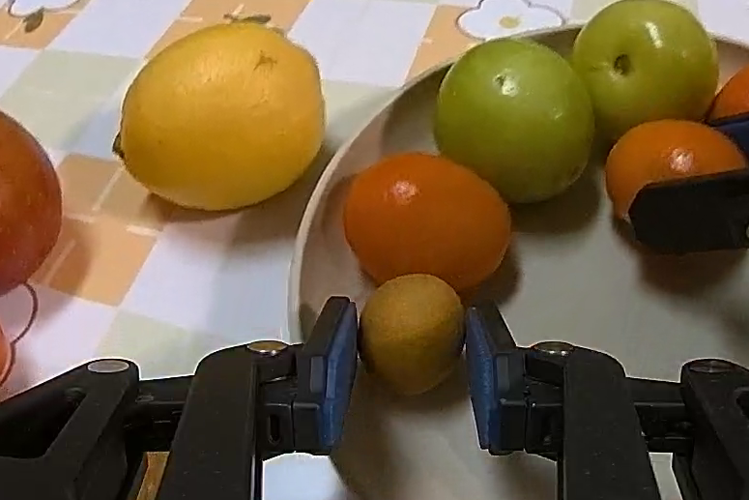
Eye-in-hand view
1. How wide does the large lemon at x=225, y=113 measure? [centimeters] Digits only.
6.0
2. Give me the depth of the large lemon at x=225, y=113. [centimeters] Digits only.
19.3
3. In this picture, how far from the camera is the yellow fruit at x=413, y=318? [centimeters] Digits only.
15.1
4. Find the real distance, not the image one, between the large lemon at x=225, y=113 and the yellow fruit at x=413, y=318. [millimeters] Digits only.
80
